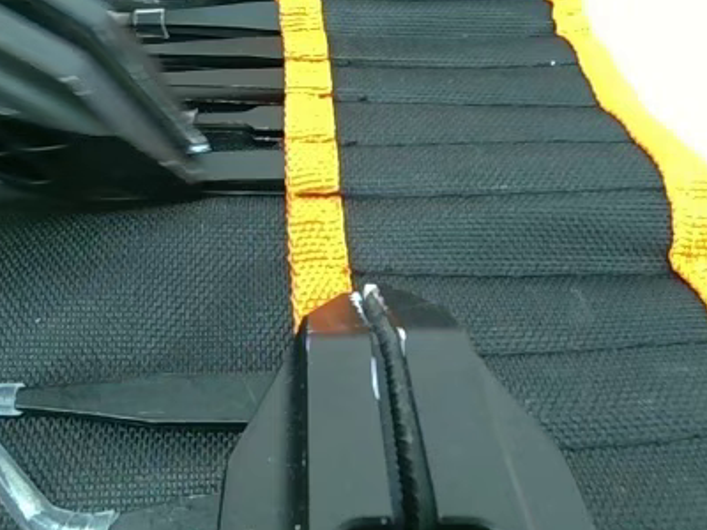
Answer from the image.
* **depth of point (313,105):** 0.144 m
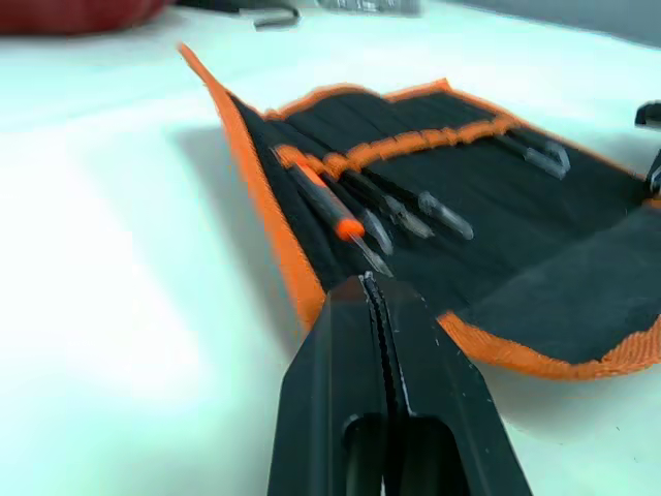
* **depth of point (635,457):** 0.096 m
